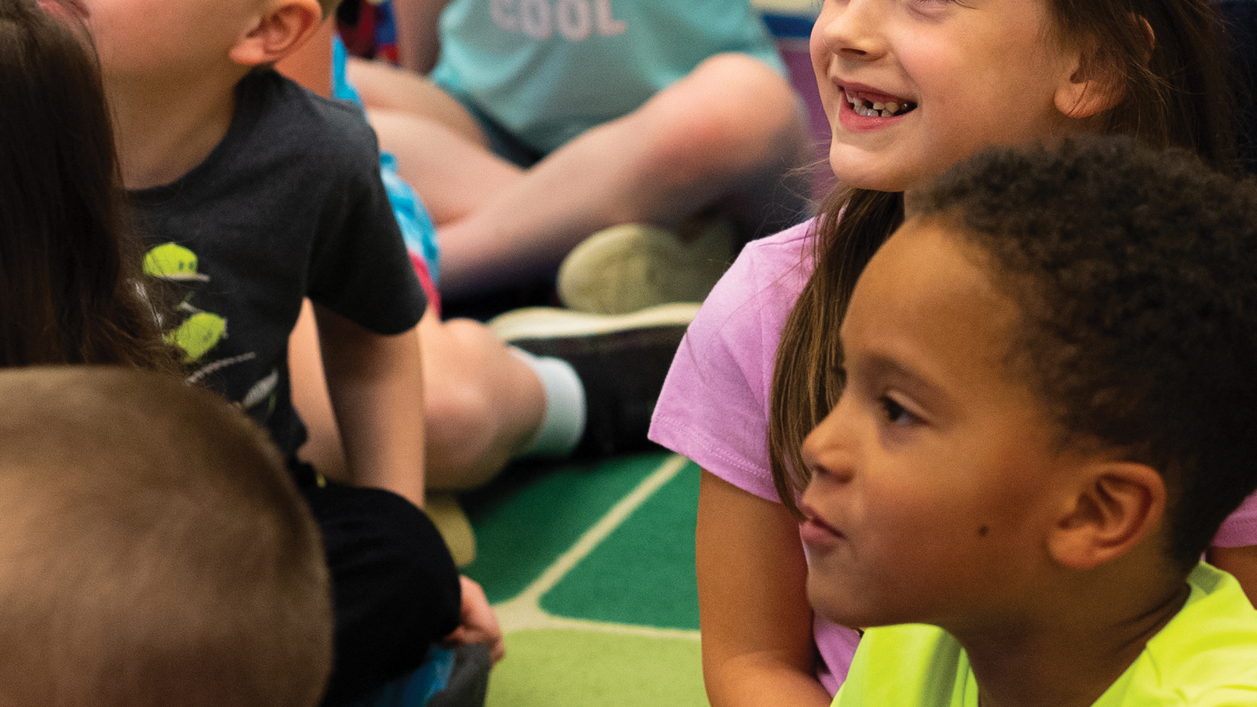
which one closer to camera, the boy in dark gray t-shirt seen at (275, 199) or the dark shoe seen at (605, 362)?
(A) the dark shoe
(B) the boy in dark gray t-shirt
(B)
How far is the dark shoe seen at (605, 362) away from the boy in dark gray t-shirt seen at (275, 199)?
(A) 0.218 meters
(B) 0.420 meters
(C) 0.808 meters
(B)
